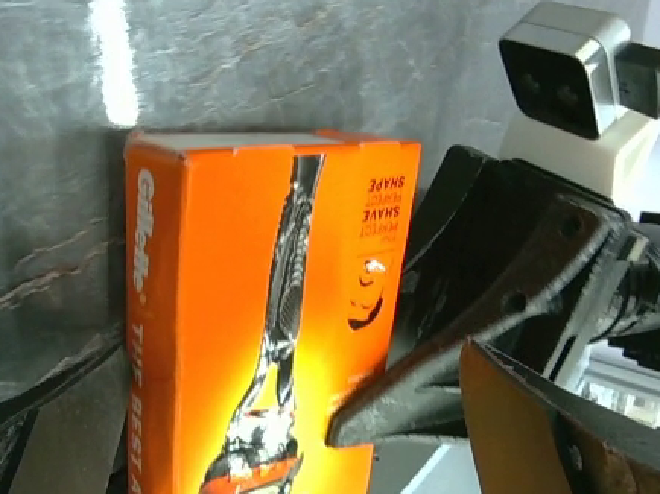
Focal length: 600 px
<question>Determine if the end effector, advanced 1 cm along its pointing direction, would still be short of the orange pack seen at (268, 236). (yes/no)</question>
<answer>Yes</answer>
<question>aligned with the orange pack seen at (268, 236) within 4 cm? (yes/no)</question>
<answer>Yes</answer>
